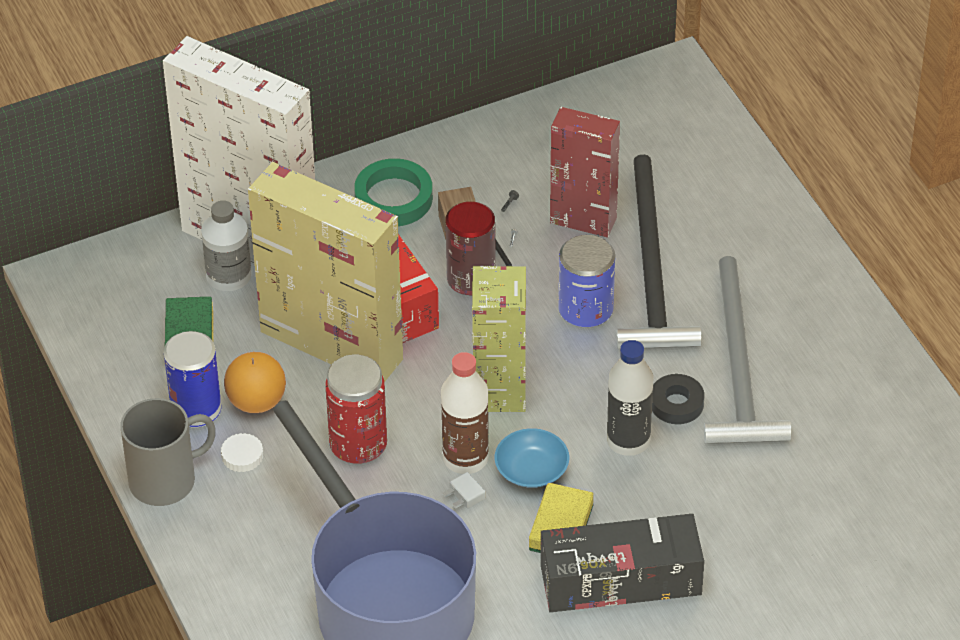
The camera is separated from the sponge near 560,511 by 4.0 m.
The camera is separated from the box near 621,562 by 3.9 m.
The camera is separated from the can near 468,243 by 4.2 m.
